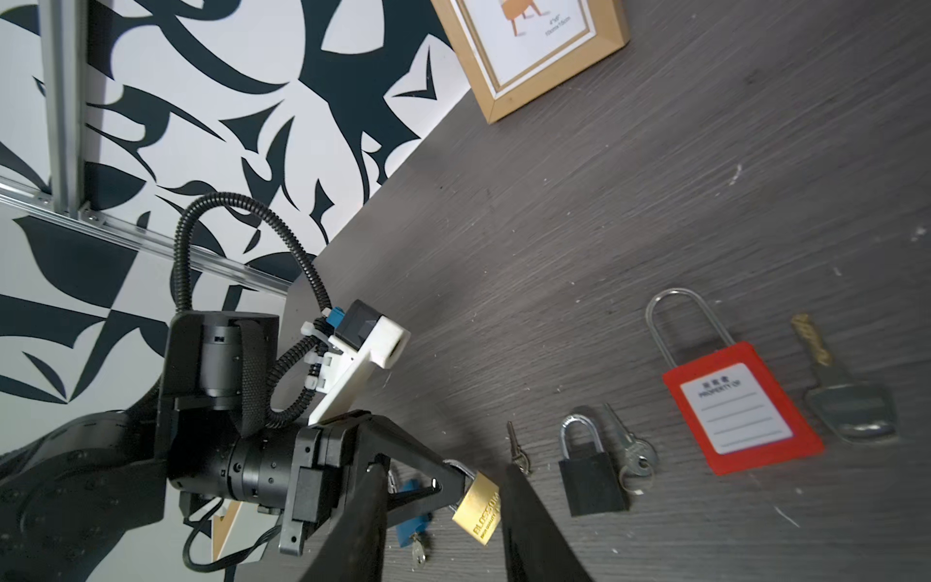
In the horizontal range covered by the brass padlock located at (476, 516) and the key located at (641, 459), is the brass padlock located at (476, 516) at the right or left end? Left.
If the key located at (641, 459) is struck on the side facing toward the brass padlock located at (476, 516), which way does it get knocked from the camera's view, left or right? Right.
